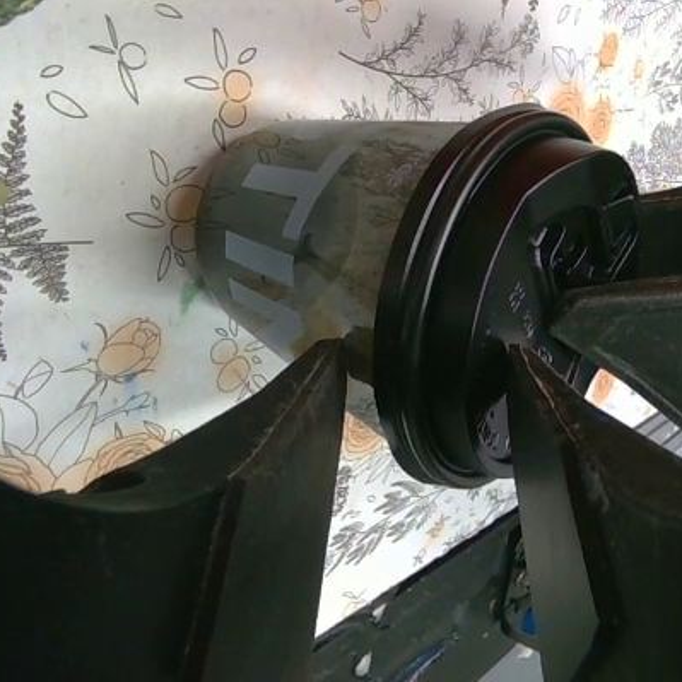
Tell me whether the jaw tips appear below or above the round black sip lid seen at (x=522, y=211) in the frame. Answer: Below.
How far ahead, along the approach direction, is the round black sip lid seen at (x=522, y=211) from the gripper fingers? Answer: 1.9 centimeters.
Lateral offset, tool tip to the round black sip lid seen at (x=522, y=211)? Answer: 2.0 centimeters to the right.
